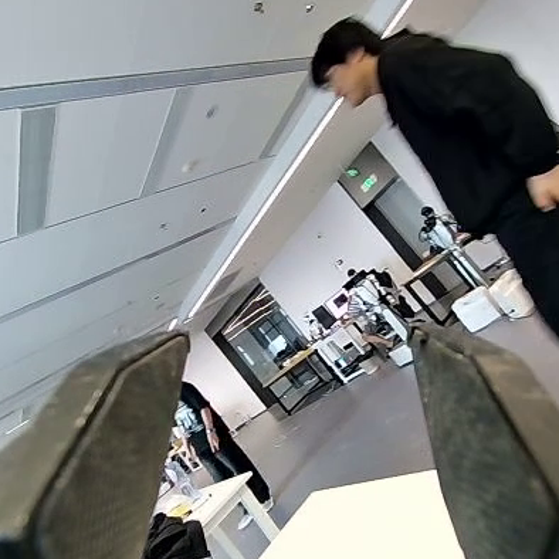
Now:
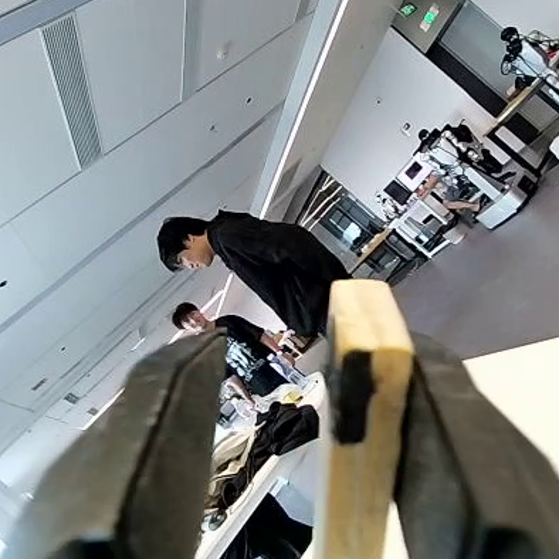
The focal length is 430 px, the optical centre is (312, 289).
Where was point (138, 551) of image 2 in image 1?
on the gripper
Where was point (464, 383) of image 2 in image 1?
on the gripper
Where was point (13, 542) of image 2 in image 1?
on the gripper
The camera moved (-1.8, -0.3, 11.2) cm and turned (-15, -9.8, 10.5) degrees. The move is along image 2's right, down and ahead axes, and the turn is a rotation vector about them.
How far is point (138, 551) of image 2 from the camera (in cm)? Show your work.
Match in image 1: it moves with the camera, so can't triangulate
Estimated depth ≈ 5.8 cm
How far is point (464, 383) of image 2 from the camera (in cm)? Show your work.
Match in image 1: it moves with the camera, so can't triangulate
Estimated depth ≈ 7.1 cm
